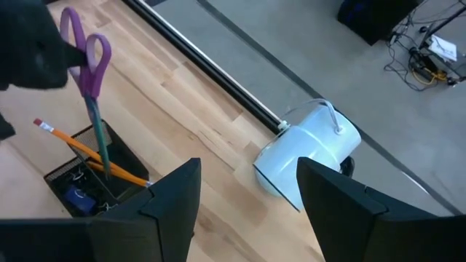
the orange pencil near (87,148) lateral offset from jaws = Left: 8.6 in.
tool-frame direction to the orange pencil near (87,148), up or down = Down.
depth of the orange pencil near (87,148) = 13.2 in.
